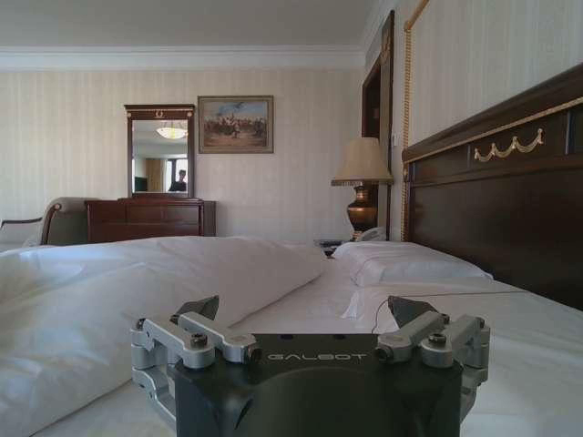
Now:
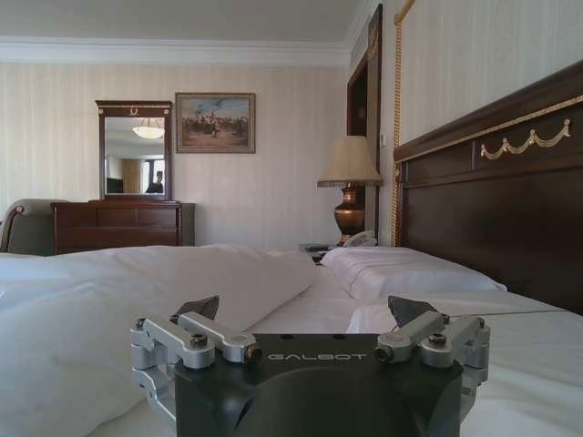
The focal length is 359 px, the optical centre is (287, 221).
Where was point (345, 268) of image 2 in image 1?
[353, 260]
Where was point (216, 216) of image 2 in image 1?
[236, 213]
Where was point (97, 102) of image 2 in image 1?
[125, 106]
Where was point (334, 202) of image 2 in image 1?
[347, 200]
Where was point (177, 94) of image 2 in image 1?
[199, 97]
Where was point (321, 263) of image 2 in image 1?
[332, 256]
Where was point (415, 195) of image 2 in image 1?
[421, 193]
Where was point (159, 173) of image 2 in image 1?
[182, 172]
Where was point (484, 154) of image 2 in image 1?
[477, 157]
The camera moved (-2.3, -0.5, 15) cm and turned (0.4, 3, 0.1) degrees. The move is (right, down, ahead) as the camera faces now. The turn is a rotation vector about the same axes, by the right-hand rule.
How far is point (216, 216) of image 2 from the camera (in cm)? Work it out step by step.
Same point in image 1: (236, 213)
Lens distortion: small
Corrected for the turn = (236, 213) rotated by (-0.4, -3, -0.1) degrees = (217, 216)
Parallax in x = 217 - 216 = 1 px, too small to triangulate
Estimated depth ≈ 355.2 cm
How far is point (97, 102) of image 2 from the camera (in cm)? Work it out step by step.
Same point in image 1: (125, 106)
Lens distortion: small
Corrected for the turn = (125, 106) rotated by (-0.4, -3, -0.1) degrees = (102, 106)
Parallax in x = 102 - 97 = 5 px, too small to triangulate
Estimated depth ≈ 336.9 cm
